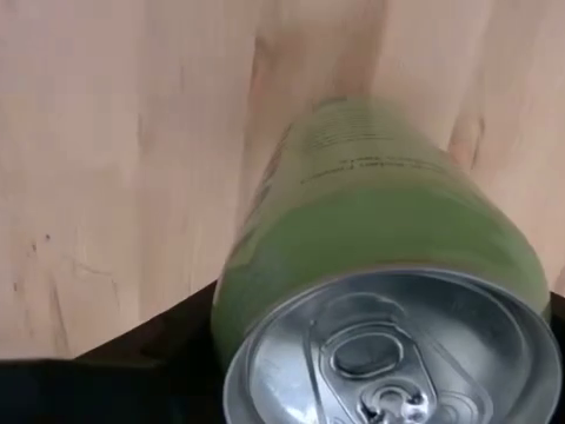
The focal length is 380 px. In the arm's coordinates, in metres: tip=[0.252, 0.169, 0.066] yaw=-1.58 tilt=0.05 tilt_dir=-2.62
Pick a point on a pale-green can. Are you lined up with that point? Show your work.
Pale-green can: pixel (386, 236)
Where the gripper would land: (372, 279)
Error right in the picture ≈ -0.003 m
Error up in the picture ≈ 0.032 m
Picture right, in the arm's axes = (cos(yaw), sin(yaw)) = (cos(-1.58), sin(-1.58)) = (-0.009, -1.000)
Picture up, in the arm's axes = (-sin(yaw), cos(yaw)) = (1.000, -0.009)
Move = error right · picture right + error up · picture up = -0.003 · (-0.009, -1.000) + 0.032 · (1.000, -0.009) = (0.032, 0.003) m
Goal = tip + move = (0.252, 0.169) + (0.032, 0.003) = (0.284, 0.172) m
Distance to move = √(0.032² + 0.003²) = 0.032 m
Lined up (within 0.02 m)? 0.032 ≥ 0.02, so no
